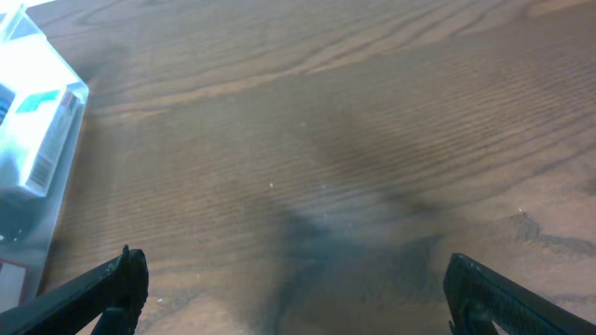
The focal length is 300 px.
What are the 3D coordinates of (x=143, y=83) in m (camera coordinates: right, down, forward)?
(-0.167, -0.091, 0.331)

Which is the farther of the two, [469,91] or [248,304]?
[469,91]

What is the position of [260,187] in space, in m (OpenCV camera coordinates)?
(-0.027, 0.016, 0.234)

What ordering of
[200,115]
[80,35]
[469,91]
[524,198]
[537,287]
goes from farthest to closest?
1. [80,35]
2. [200,115]
3. [469,91]
4. [524,198]
5. [537,287]

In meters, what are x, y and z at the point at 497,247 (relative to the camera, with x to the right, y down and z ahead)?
(0.123, 0.049, 0.182)

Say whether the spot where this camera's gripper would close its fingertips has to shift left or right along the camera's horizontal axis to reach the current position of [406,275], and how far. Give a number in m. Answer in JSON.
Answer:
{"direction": "right", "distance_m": 0.068}

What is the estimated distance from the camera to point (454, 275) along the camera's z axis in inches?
3.59

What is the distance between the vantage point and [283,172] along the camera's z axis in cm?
23.7

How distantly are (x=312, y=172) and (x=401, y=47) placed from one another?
161mm

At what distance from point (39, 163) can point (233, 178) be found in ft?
0.554

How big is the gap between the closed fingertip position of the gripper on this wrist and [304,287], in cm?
10.2

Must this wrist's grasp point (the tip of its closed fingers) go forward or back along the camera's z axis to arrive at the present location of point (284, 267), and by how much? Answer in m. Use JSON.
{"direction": "forward", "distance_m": 0.103}

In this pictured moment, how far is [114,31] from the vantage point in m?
0.405

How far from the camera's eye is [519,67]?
0.834ft

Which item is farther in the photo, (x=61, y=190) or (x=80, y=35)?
(x=80, y=35)

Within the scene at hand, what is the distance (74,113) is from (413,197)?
1.087 ft

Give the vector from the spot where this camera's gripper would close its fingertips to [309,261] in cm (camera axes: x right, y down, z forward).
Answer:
(1.0, 2.7, 10.2)

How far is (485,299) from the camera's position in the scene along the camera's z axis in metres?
0.076

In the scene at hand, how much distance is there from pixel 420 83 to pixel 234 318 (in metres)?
0.236

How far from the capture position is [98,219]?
9.55 inches

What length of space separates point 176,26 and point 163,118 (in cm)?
16.1

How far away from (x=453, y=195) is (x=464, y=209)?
0.011 m

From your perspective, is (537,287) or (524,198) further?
(524,198)

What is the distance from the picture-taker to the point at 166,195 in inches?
9.61

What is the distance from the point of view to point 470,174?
21.0 centimetres

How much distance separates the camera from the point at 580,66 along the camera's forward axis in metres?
0.244

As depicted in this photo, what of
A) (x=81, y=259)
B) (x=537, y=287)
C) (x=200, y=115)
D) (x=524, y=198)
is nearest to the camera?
(x=537, y=287)
